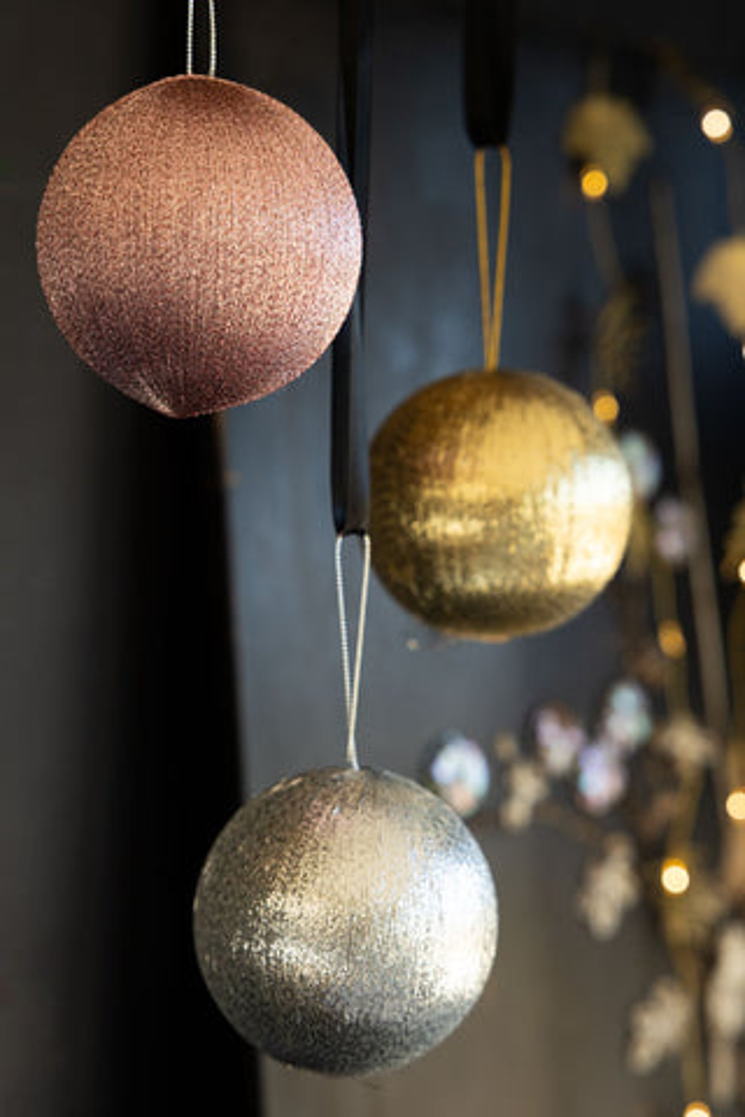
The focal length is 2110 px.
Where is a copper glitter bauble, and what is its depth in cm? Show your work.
Position in the image: (199, 245)
Edges: (187, 77), (210, 410)
Apparent size = sqrt((210 - 187)**2 + (410 - 77)**2) = 334 px
Physical size ~ 8.1 cm
Distance = focal length * physical size / apparent size = 2110 * 8.1 / 334 = 51.2 cm
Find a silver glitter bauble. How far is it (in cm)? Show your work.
Position in the image: (345, 920)
Edges: (343, 1073), (348, 769)
Apparent size = sqrt((348 - 343)**2 + (1073 - 769)**2) = 304 px
Physical size ~ 7.8 cm
Distance = focal length * physical size / apparent size = 2110 * 7.8 / 304 = 54.1 cm
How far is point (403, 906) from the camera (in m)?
0.539
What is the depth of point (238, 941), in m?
0.547
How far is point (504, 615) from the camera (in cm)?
63.6
